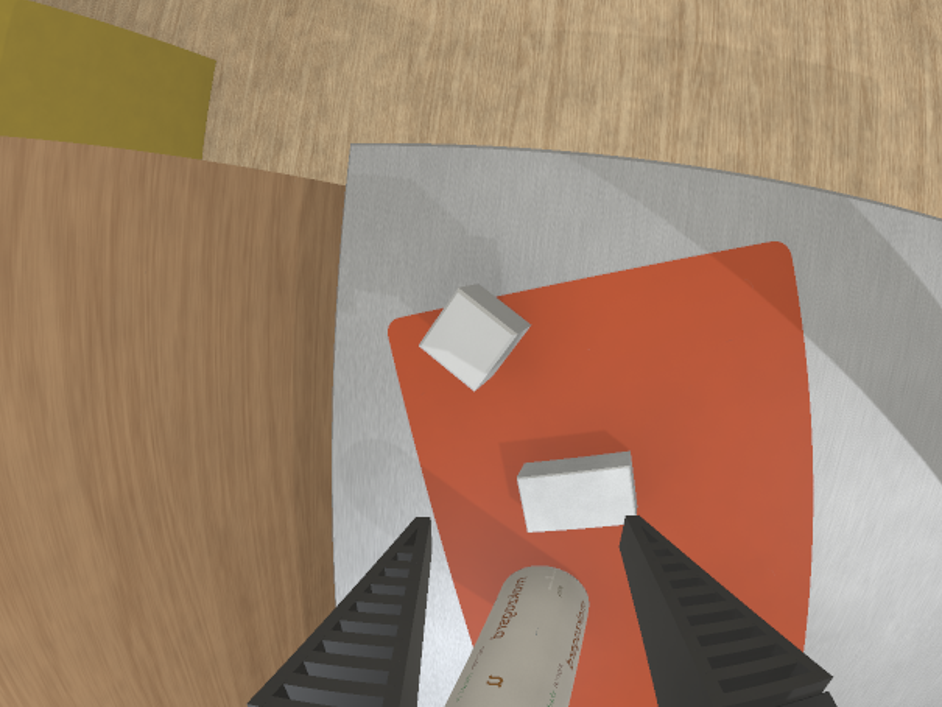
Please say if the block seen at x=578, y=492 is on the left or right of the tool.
right
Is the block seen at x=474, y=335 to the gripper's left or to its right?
left
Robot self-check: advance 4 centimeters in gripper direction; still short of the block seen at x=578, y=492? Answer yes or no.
yes
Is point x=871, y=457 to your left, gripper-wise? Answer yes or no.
no
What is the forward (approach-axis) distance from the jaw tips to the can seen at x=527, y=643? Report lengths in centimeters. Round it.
2
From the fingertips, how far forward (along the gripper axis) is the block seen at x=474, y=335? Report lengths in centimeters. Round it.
9
